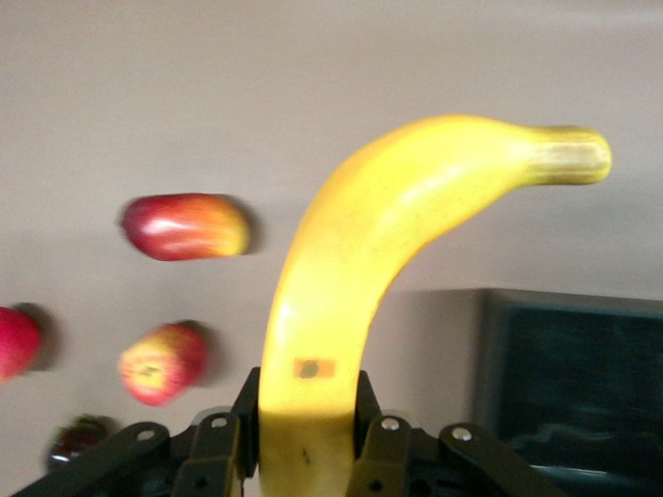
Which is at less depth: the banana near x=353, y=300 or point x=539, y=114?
The banana near x=353, y=300
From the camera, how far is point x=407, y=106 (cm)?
37.0 centimetres
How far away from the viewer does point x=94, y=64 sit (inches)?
16.0 inches
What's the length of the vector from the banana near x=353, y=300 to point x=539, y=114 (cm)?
32.5 centimetres
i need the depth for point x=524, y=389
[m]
0.383 metres
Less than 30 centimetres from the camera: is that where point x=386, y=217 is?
Yes
